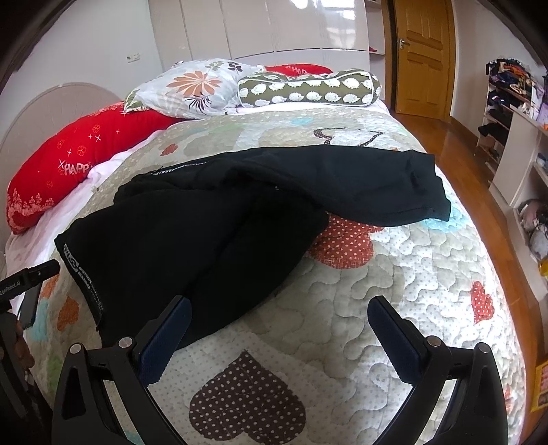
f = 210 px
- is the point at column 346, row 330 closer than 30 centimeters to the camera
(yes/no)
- yes
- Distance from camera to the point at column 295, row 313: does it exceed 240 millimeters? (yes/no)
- no
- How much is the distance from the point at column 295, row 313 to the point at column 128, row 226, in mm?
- Around 187 millimeters, point to point.
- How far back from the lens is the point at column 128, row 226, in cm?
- 18.3 centimeters or so.
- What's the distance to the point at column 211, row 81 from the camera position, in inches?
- The camera is 22.1 inches from the point at column 211, row 81.
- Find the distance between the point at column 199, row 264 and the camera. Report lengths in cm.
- It's roughly 16.5 centimeters from the lens.
